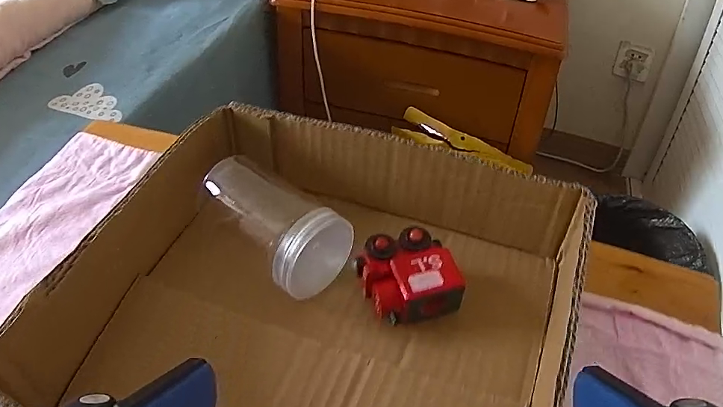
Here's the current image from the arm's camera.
Input: Should the photographer's focus distance for the red toy train at pixel (413, 280) be set nearer or farther compared with that for the nightstand at pixel (405, 37)?
Output: Nearer.
Input: If you index the photo as a matrix with rows counted from the top, does the nightstand at pixel (405, 37) sit in an earlier row than the red toy train at pixel (413, 280)?
Output: Yes.
Input: If this photo were converted to a disparity image with closer points shown lighter, which would be darker, the nightstand at pixel (405, 37) or the red toy train at pixel (413, 280)?
Output: The nightstand.
